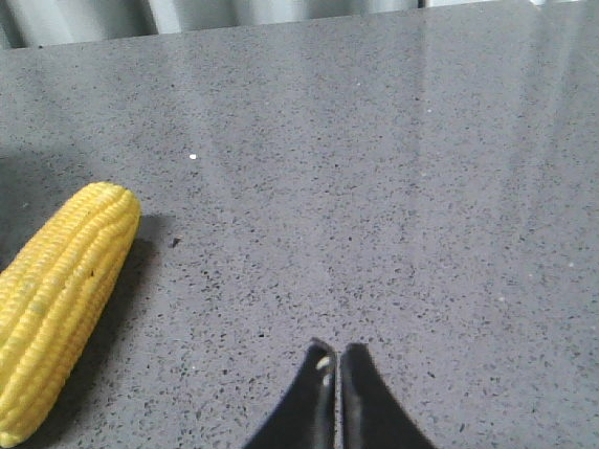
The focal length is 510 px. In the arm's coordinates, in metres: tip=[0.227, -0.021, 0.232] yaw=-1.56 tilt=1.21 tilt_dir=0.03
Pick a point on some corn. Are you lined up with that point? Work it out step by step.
Corn: pixel (57, 285)
Spot straight below the gripper: below the picture
Gap right in the picture ≈ -0.138 m
Gap up in the picture ≈ 0.107 m
Picture right, in the arm's axes = (cos(yaw), sin(yaw)) = (cos(-1.56), sin(-1.56)) = (0.011, -1.000)
Picture up, in the arm's axes = (-sin(yaw), cos(yaw)) = (1.000, 0.011)
Move = gap right × picture right + gap up × picture up = -0.138 × (0.011, -1.000) + 0.107 × (1.000, 0.011) = (0.105, 0.139) m
Goal = tip + move = (0.227, -0.021) + (0.105, 0.139) = (0.332, 0.118) m
Length of the move = √(0.105² + 0.139²) = 0.174 m
Lined up (within 0.02 m)? 0.174 ≥ 0.02, so no
